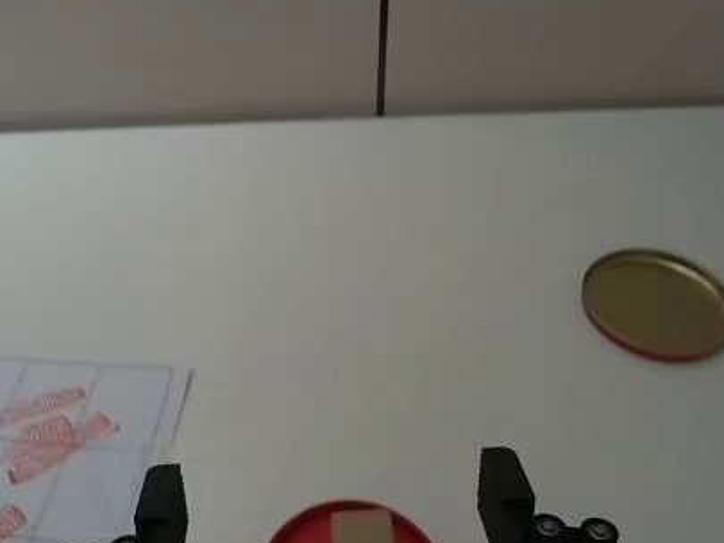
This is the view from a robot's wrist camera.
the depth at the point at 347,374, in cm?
30.3 cm
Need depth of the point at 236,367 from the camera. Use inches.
12.0 in
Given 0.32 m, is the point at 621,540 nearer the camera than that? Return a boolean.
True
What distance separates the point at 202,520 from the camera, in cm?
25.3 cm
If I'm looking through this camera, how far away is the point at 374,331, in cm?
32.0 cm
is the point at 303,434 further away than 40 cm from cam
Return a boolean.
False
